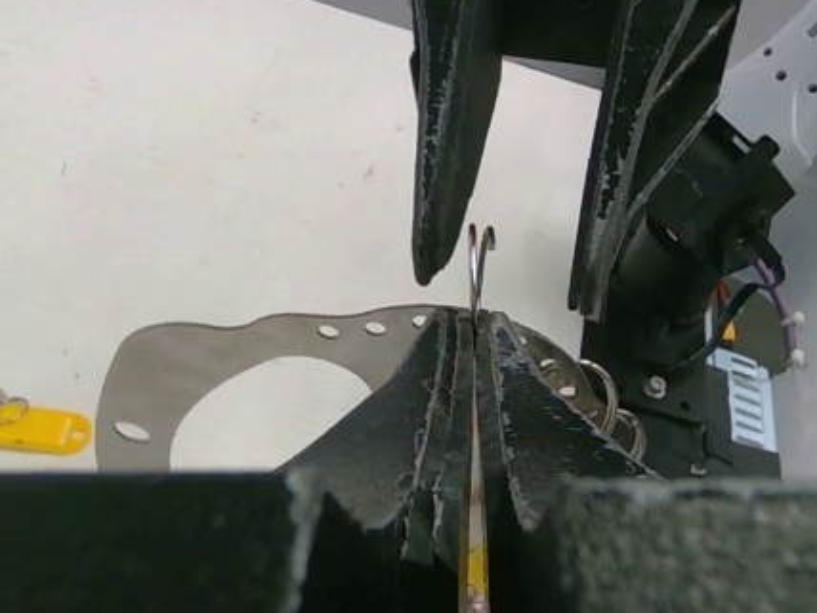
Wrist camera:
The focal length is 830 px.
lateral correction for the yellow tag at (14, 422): Left by 22.4 centimetres
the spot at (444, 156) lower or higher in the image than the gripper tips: Higher
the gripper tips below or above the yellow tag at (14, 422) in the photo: Above
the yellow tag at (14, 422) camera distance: 39.4 centimetres
